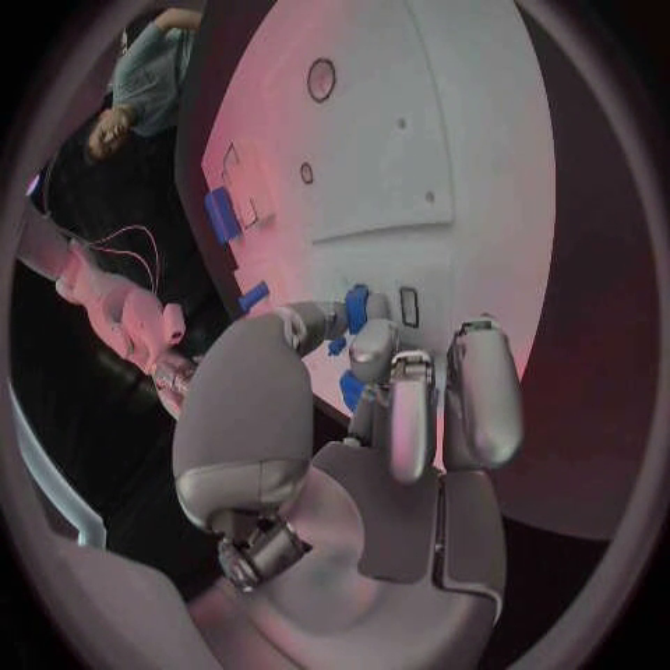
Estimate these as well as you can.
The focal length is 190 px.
### Now determine: the surface at (378, 311) or the point at (419, 140), which is farther from the camera? Reply in plain English.
Between the surface at (378, 311) and the point at (419, 140), the more distant from the lens is the surface at (378, 311).

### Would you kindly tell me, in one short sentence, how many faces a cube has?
A cube has six faces.

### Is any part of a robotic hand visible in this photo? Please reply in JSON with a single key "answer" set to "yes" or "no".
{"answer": "yes"}

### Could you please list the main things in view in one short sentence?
A grey robotic hand, a pale table with some blue objects on it, another robot arm and a person are in view.

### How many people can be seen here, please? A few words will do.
Just one person

